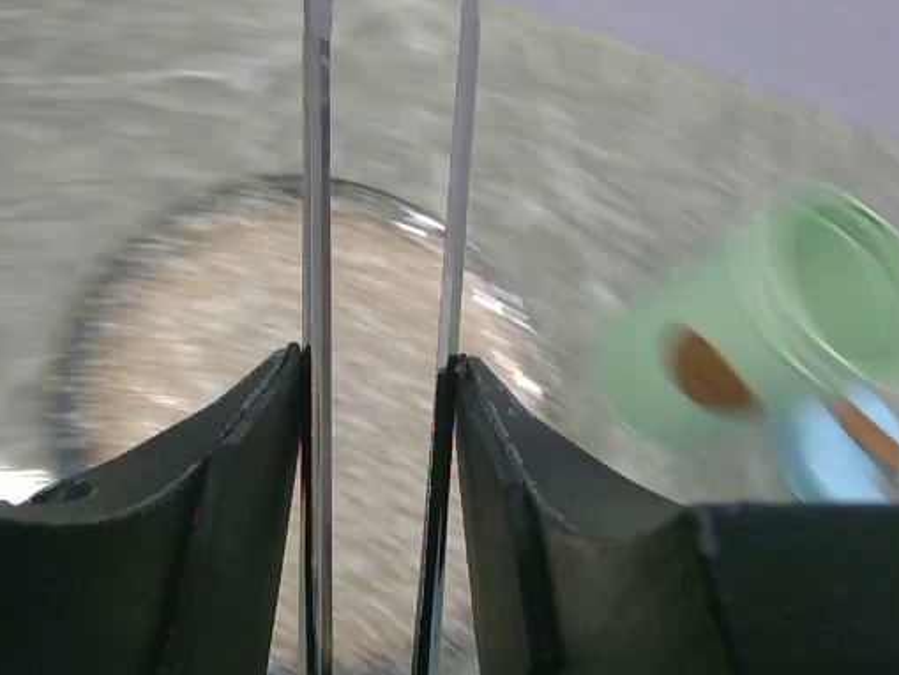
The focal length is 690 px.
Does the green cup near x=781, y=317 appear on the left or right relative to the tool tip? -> right
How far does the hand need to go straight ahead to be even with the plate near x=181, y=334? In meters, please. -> 0.128 m
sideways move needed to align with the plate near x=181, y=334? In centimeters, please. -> left 11.5 cm
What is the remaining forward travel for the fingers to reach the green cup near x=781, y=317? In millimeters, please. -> 115 mm
